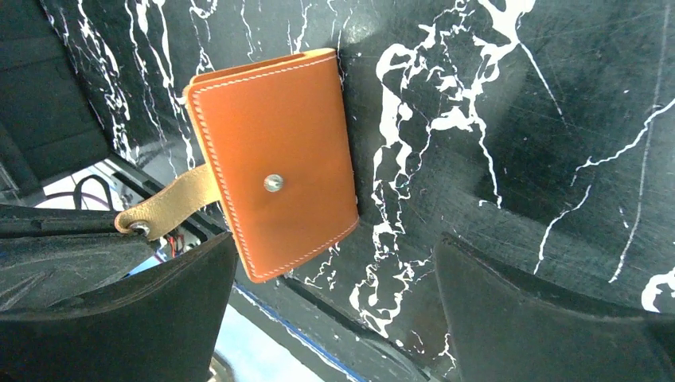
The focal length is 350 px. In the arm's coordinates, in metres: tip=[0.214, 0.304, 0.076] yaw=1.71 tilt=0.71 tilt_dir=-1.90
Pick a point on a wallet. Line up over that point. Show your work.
Wallet: at (266, 107)
Where the gripper would land: (402, 180)
Error right in the picture ≈ -0.045 m
Error up in the picture ≈ 0.046 m
Picture right, in the arm's axes = (cos(yaw), sin(yaw)) = (cos(1.71), sin(1.71)) = (-0.139, 0.990)
Picture up, in the arm's axes = (-sin(yaw), cos(yaw)) = (-0.990, -0.139)
Move = error right * picture right + error up * picture up = -0.045 * (-0.139, 0.990) + 0.046 * (-0.990, -0.139) = (-0.039, -0.051) m
Target = tip + move = (0.214, 0.304) + (-0.039, -0.051) = (0.175, 0.253) m
Distance to move = sqrt((-0.039)^2 + (-0.051)^2) = 0.064 m
Lined up before the move (within 0.02 m)? 0.064 >= 0.02, so no
